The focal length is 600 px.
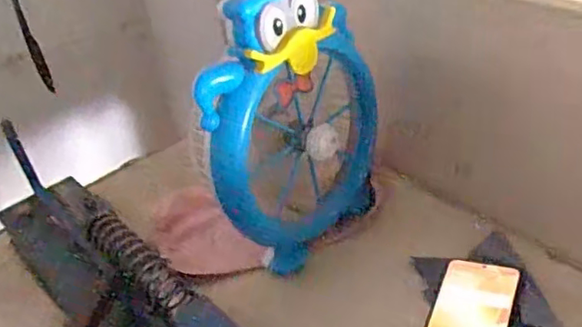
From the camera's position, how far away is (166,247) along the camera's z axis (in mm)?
699

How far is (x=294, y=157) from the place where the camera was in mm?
646

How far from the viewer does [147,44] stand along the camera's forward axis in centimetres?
121.0

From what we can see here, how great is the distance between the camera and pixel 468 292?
0.58 m

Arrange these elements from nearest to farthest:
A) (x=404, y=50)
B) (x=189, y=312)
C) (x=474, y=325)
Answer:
(x=189, y=312)
(x=474, y=325)
(x=404, y=50)

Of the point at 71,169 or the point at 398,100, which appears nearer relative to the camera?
the point at 398,100

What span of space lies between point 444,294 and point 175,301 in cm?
27.5

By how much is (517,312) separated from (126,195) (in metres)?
0.49

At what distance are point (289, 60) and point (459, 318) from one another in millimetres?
293

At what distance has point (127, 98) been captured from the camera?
48.13 inches

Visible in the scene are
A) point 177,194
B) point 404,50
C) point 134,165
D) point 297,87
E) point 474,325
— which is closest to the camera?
point 474,325

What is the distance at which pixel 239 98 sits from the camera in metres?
0.56

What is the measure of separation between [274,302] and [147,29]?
741mm

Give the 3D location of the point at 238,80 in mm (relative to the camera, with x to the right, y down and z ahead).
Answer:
(-48, -75, 554)

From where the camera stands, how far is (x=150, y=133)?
1287 millimetres

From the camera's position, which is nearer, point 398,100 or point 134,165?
point 398,100

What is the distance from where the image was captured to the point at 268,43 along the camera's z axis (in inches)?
21.56

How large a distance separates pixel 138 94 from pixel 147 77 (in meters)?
0.04

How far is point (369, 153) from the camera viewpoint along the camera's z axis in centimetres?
71.3

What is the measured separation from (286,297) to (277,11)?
29.7 centimetres

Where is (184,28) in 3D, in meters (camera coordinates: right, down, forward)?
(-0.217, -0.277, 1.246)

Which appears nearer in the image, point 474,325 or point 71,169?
point 474,325

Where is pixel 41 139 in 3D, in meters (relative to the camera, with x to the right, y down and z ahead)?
(-0.447, -0.043, 1.104)
